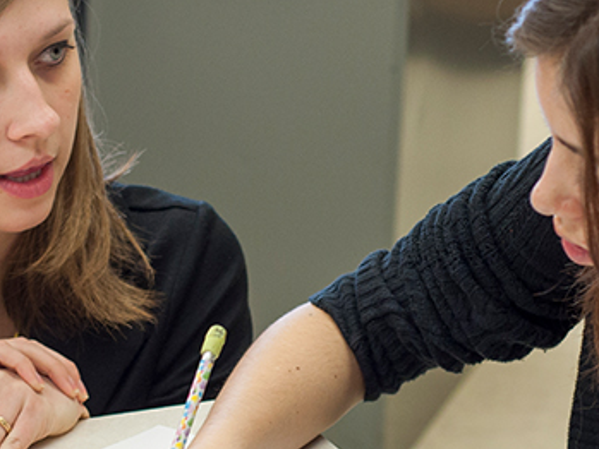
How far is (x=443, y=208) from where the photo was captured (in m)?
1.26

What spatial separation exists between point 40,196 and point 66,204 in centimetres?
11

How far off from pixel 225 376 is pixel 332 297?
7.9 inches

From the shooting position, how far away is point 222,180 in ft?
8.34

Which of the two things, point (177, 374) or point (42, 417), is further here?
point (177, 374)

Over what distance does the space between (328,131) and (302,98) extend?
7cm

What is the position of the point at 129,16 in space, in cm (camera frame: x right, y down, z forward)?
(-31, -38, 253)

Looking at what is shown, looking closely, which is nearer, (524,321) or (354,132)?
(524,321)

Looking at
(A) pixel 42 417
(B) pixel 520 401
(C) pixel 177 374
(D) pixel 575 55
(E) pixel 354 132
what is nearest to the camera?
(D) pixel 575 55

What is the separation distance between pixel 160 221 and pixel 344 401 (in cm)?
39

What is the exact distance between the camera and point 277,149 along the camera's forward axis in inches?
97.6

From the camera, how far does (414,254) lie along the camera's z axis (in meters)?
1.25

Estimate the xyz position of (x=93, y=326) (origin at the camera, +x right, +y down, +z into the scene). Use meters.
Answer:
(-0.21, 0.10, 1.42)

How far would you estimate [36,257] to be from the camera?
1.43 metres

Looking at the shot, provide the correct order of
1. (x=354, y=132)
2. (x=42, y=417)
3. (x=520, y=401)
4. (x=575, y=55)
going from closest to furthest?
(x=575, y=55), (x=42, y=417), (x=354, y=132), (x=520, y=401)

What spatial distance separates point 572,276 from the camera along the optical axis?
120cm

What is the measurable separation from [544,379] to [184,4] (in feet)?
3.84

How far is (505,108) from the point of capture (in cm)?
308

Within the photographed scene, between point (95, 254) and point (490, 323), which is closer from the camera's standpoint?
point (490, 323)

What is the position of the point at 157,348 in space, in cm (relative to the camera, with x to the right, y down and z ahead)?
(-15, 13, 143)

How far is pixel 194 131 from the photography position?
2.54 metres

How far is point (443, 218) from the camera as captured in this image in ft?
4.10

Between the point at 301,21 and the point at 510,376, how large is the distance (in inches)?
41.4
